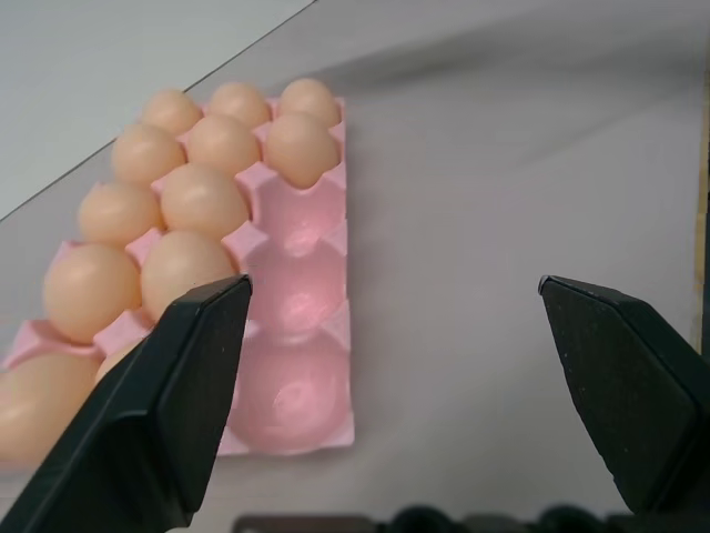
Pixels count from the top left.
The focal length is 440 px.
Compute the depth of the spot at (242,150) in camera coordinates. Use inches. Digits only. 9.1
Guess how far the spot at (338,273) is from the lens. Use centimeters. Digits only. 19.3
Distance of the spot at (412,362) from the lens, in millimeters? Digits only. 185
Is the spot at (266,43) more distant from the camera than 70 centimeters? No.
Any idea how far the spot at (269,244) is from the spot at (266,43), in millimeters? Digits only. 287
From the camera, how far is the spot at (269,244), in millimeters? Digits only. 198
